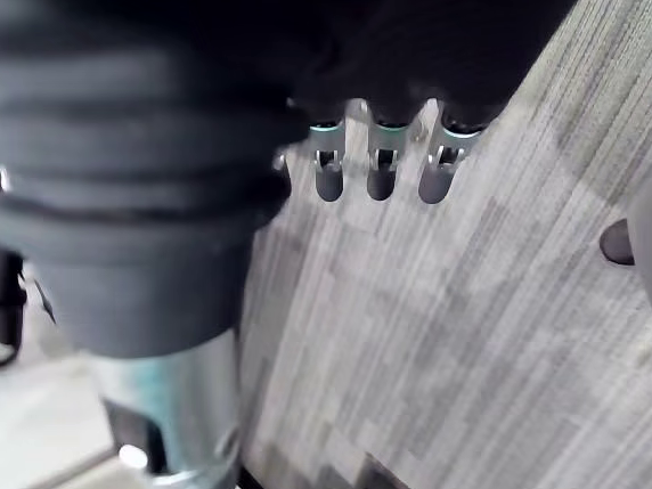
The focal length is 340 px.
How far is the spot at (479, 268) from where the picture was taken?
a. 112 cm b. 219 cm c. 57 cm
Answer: c
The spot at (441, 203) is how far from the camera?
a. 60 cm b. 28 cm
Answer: a
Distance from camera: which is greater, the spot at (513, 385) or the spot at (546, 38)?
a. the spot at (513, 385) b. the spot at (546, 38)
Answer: a
